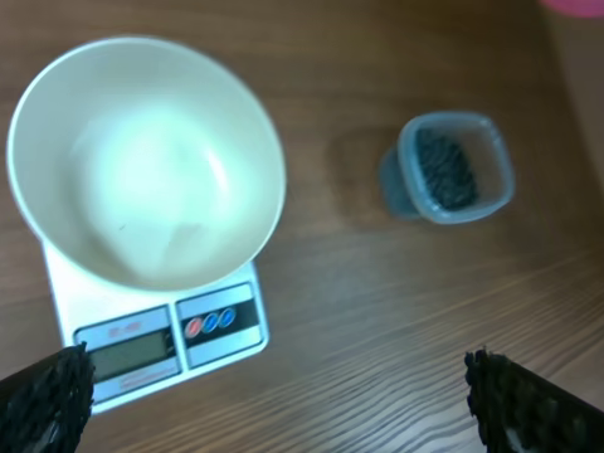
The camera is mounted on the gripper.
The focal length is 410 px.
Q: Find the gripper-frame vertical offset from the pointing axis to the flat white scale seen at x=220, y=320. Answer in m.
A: down by 0.14
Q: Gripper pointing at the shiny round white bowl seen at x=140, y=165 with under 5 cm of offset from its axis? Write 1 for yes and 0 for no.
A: 0
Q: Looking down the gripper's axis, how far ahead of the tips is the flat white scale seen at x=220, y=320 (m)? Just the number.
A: 0.20
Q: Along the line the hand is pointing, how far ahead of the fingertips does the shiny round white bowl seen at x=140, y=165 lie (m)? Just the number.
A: 0.23
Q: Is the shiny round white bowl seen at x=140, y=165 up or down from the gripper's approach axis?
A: down
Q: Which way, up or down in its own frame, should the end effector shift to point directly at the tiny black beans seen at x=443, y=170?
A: down
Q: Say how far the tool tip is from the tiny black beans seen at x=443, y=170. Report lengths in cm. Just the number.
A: 40
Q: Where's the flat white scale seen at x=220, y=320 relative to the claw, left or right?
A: left
